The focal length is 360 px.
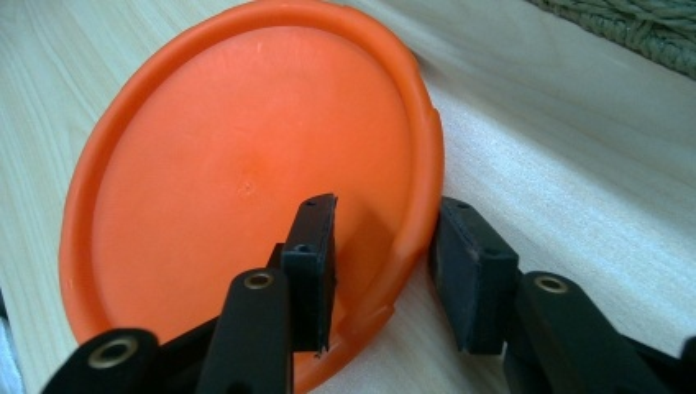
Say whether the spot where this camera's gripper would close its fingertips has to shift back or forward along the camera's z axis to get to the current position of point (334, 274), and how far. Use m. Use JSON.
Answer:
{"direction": "back", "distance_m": 0.025}

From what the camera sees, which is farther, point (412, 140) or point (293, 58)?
point (293, 58)

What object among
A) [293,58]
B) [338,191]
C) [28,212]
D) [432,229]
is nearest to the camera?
[432,229]

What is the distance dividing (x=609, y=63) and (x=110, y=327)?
0.574 ft

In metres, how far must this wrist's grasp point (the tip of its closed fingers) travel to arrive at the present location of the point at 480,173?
0.04

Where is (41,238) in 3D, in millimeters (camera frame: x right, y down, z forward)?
(-152, 21, 176)

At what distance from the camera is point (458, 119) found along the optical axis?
0.12 metres

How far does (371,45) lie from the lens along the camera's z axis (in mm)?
105

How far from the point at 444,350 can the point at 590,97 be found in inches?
3.56

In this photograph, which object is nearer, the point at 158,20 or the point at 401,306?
the point at 401,306

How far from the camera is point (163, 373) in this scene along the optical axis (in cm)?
5.8

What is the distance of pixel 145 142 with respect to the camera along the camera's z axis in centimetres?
14.4

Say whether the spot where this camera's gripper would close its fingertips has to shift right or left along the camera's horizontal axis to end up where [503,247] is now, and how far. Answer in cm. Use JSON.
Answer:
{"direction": "right", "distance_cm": 2.1}

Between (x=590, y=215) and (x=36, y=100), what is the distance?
29.3cm

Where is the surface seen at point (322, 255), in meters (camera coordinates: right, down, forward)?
(-0.005, 0.011, 0.070)

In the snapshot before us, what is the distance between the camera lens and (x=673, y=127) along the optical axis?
10.1 cm

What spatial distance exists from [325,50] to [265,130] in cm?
3.5

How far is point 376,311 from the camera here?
7.9cm

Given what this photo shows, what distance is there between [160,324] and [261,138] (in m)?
0.07

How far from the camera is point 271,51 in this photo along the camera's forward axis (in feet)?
0.44

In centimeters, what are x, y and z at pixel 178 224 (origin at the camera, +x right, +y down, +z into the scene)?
(-6.0, 1.0, 12.6)

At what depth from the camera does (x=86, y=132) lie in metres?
0.19

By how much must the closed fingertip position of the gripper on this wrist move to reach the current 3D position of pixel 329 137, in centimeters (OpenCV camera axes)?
(-1.5, -2.6, 0.2)

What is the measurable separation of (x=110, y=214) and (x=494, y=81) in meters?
0.15

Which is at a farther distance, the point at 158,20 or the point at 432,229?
the point at 158,20

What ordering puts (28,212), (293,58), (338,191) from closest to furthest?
1. (338,191)
2. (293,58)
3. (28,212)

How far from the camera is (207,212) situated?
4.93 inches
